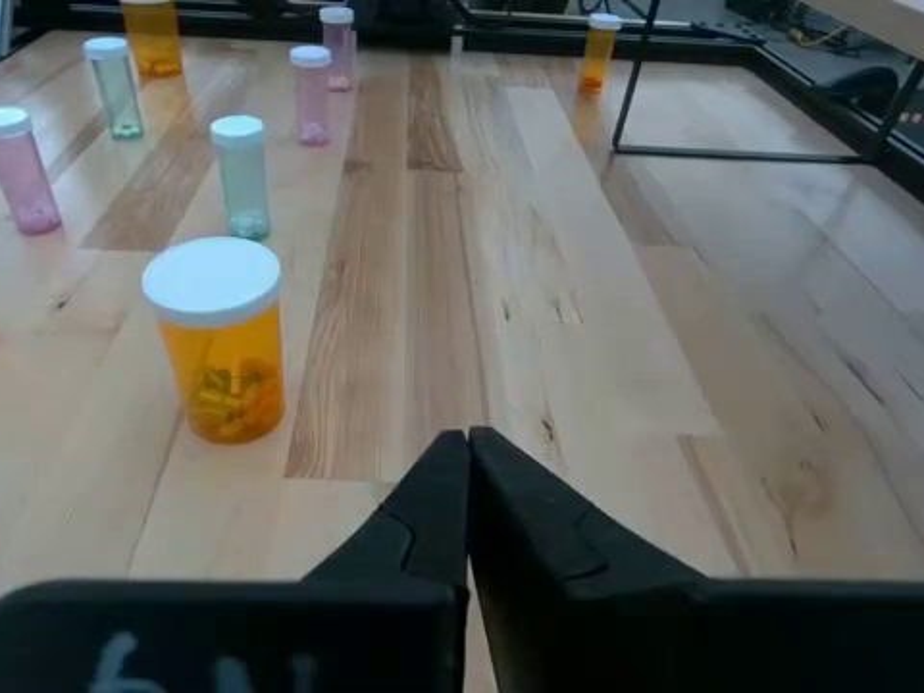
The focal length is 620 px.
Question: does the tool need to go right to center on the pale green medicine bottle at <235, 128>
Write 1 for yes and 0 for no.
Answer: 0

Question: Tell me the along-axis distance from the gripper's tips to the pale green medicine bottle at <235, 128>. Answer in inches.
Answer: about 9.2 in

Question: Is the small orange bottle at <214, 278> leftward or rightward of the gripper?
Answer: left

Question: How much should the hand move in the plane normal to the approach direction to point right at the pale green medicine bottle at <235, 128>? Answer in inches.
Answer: 3.9 in to the left / 2.0 in up

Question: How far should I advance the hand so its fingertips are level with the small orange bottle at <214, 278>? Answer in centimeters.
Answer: about 10.5 cm

